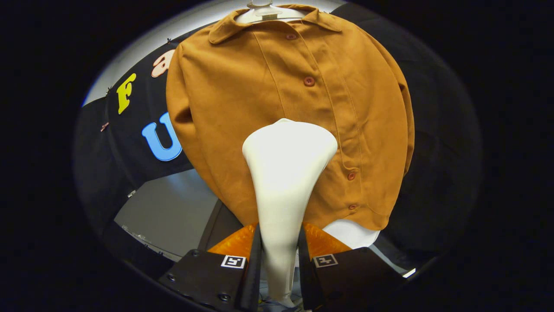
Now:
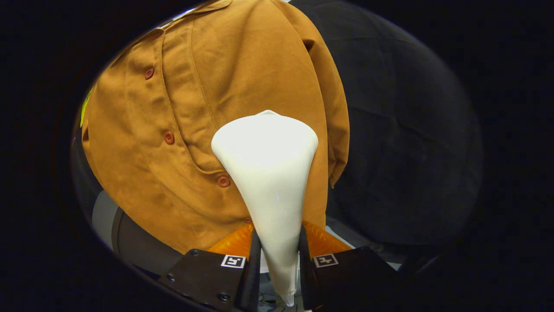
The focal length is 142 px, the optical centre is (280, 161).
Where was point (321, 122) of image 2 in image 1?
[406, 140]
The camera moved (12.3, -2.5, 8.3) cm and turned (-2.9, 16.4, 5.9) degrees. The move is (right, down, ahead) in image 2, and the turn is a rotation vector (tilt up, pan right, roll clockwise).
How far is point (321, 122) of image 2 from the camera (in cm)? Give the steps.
Match in image 1: (406, 140)
Lens distortion: too large to triangulate
Depth by eye: about 16.1 cm
